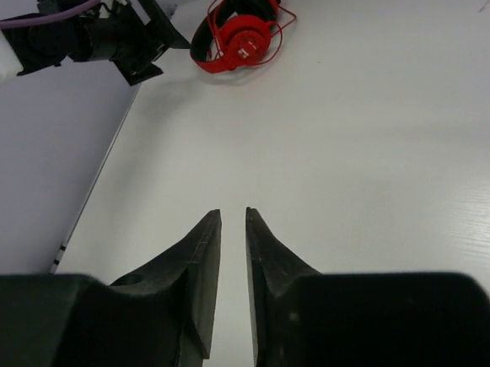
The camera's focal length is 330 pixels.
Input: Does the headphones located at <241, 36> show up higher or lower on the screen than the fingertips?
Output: higher
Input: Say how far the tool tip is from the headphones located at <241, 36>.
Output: 439 millimeters
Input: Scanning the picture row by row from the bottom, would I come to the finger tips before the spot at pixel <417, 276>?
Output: no
